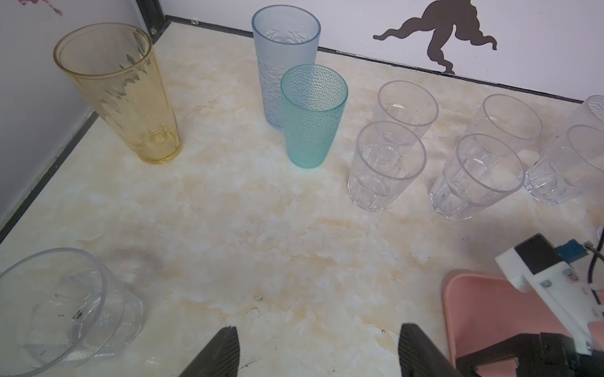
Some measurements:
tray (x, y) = column 476, row 306
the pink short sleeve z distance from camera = not in the image
